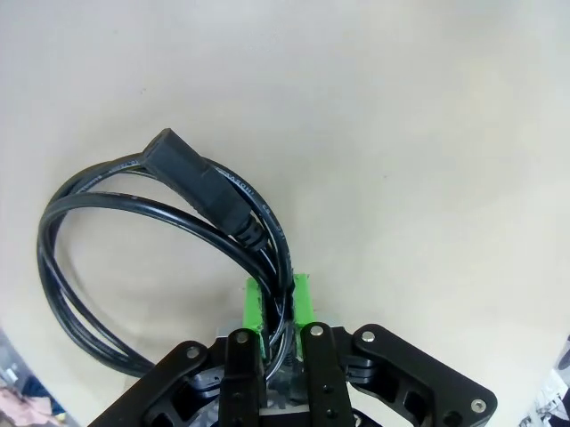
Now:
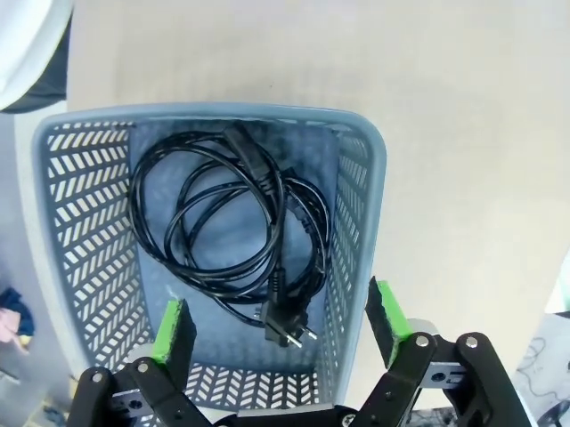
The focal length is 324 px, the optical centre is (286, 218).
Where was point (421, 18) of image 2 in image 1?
[409, 263]
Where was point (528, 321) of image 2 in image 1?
[523, 408]
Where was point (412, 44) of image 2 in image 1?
[397, 299]
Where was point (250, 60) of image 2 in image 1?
hidden
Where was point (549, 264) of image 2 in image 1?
[541, 374]
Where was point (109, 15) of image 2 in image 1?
[22, 313]
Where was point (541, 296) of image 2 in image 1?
[533, 392]
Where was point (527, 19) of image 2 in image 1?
[551, 182]
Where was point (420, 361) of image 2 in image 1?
on the gripper
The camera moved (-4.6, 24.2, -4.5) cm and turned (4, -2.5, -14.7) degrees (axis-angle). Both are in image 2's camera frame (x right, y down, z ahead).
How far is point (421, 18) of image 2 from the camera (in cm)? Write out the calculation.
Match in image 1: (409, 263)
Lens distortion: too large to triangulate
Estimated depth: about 23.4 cm
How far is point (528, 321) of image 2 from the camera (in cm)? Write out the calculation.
Match in image 1: (523, 408)
Lens distortion: too large to triangulate
Estimated depth: about 32.6 cm
